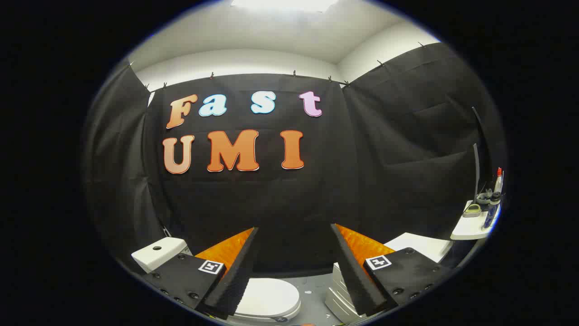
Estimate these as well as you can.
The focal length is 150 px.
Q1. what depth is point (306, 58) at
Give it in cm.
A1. 214.6 cm

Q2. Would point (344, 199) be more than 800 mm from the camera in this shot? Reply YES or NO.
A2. YES

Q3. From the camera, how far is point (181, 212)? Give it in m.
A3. 0.919 m

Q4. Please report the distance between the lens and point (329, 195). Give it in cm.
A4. 116.9 cm

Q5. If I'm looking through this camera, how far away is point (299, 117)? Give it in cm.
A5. 123.7 cm

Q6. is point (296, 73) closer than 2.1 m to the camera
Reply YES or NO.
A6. YES

